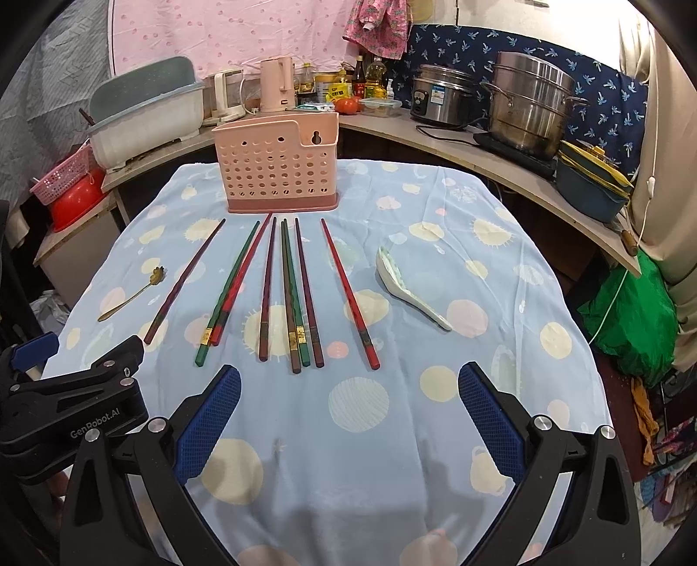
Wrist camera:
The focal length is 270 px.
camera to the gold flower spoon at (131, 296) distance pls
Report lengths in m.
Around 0.270 meters
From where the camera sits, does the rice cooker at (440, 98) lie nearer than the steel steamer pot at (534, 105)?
No
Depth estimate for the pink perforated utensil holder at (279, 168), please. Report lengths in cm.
Around 35.3 centimeters
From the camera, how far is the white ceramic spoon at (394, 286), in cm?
Around 28.3 centimeters
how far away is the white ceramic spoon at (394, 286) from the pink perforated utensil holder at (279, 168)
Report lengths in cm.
Around 24.0 centimeters
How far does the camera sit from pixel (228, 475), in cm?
Around 15.1 centimeters
